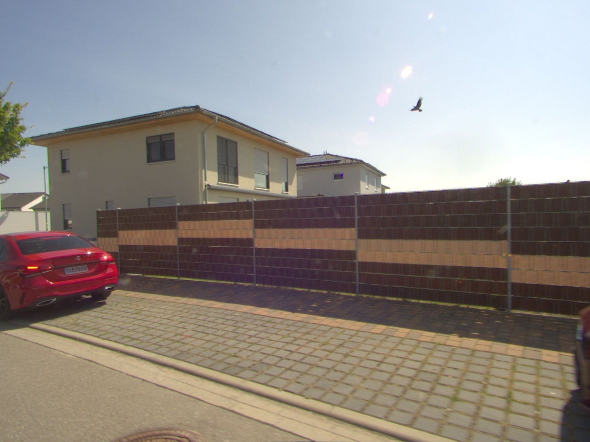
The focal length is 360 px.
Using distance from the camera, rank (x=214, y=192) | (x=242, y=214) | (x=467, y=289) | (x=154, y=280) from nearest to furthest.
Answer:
(x=467, y=289)
(x=242, y=214)
(x=154, y=280)
(x=214, y=192)

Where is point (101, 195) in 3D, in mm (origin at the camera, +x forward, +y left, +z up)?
(18322, 9607, 1223)

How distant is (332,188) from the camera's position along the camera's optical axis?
31.8 m

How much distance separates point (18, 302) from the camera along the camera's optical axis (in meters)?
5.99

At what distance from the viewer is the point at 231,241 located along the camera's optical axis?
8.55m

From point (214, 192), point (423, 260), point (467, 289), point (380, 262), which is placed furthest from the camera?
point (214, 192)

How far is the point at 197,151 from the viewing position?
51.7ft

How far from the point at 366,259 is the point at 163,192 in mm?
12483

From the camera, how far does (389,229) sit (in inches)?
252

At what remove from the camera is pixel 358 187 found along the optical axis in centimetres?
3080

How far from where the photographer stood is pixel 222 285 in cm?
829

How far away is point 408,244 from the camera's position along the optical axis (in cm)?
622

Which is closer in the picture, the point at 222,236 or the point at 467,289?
the point at 467,289

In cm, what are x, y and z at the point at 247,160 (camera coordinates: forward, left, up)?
(1918, 248, 307)

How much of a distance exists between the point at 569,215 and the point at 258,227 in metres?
5.59

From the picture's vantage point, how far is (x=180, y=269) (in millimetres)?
9492

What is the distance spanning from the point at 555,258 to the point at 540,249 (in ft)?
0.73

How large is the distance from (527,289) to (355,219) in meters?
2.94

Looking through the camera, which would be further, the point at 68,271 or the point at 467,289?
the point at 68,271

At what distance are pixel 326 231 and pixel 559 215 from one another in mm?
3792

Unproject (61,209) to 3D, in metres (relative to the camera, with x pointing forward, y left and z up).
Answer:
(19.61, 12.35, 0.58)

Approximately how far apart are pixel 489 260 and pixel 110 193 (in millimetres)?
17524

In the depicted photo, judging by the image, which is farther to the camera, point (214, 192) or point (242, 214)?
point (214, 192)
